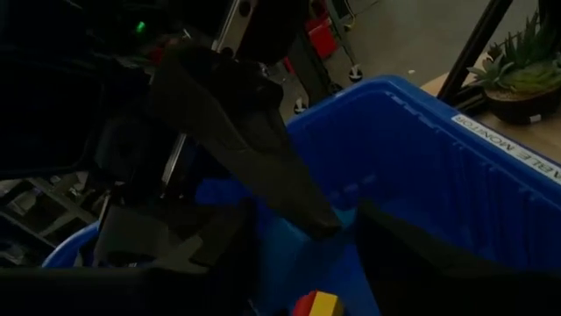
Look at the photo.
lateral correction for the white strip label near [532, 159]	right
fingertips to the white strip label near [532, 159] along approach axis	6.3 cm
